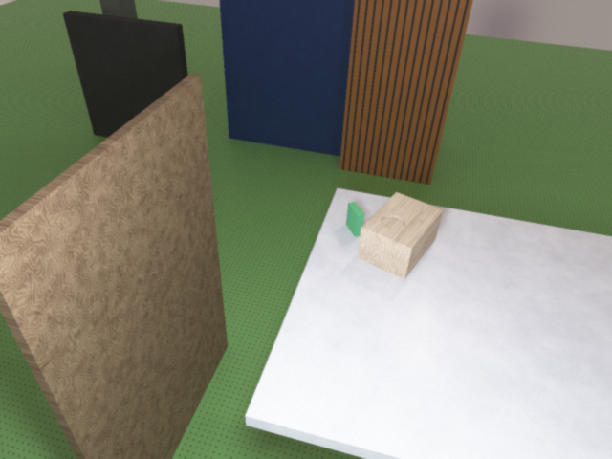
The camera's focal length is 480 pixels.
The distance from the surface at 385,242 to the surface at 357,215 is 4.3 inches.
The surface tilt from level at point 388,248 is 90°.
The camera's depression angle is 38°.
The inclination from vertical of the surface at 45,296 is 0°.
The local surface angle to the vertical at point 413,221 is 90°.
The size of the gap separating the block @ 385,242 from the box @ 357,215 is 1.1 inches.
